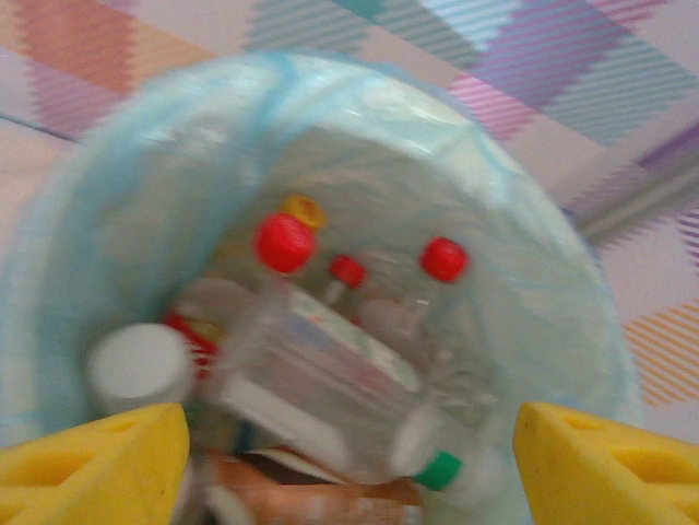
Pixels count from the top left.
Prompt: Who is nearer to the camera, the bin located at (218, 121) or the spot at pixel (526, 167)?
Response: The bin located at (218, 121) is in front.

Prompt: Find the real distance, not the image one, between the bin located at (218, 121) and the spot at pixel (668, 36).
Response: The distance is about 34.9 cm.

Prompt: Does the gap between the lens and the spot at pixel (654, 244) exceed 93 cm?
Response: Nope.

Prompt: I'd like the distance from the camera to the spot at pixel (365, 482).
Response: It's about 21.4 cm away.

Prompt: camera to the spot at pixel (437, 480) distance pls
Response: The spot at pixel (437, 480) sits about 22.5 cm away.

Prompt: How much more distant than the spot at pixel (142, 125) is the spot at pixel (141, 245)?
Response: 3.2 cm.

Prompt: The spot at pixel (668, 36) — depth?
Response: 32.5 cm.

Prompt: How far from the spot at pixel (142, 125) is the spot at pixel (437, 480)?
Response: About 21.8 cm.

